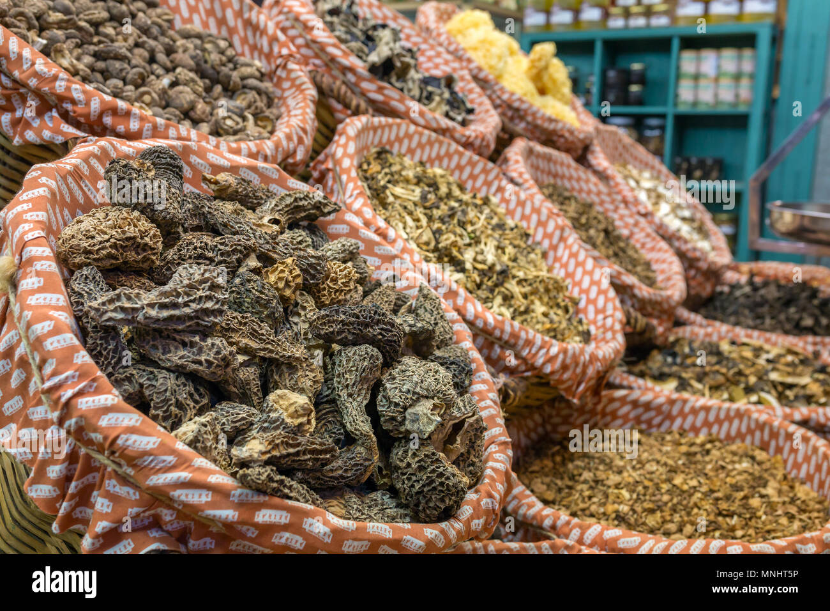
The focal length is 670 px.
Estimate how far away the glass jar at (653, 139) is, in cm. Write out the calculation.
Opposite edges: (658, 117), (656, 155)
True span: about 27.5 cm
Span in the image = sqrt((658 - 656)^2 + (155 - 117)^2) = 38 px
Depth = focal length * true span / span in the image = 670 * 27.5 / 38 = 484.9 cm
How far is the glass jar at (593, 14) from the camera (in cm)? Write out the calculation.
Opposite edges: (578, 14), (606, 14)
True span: about 20.1 cm
Span in the image = 606 - 578 = 28 px
Depth = focal length * true span / span in the image = 670 * 20.1 / 28 = 481.0 cm
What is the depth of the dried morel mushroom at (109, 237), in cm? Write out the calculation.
Opposite edges: (58, 237), (162, 237)
True span: about 14.2 cm
Span in the image = 162 - 58 = 104 px
Depth = focal length * true span / span in the image = 670 * 14.2 / 104 = 91.5 cm
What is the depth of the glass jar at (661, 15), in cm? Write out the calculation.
Opposite edges: (661, 0), (661, 27)
True span: about 18.5 cm
Span in the image = 27 - 0 = 27 px
Depth = focal length * true span / span in the image = 670 * 18.5 / 27 = 459.1 cm
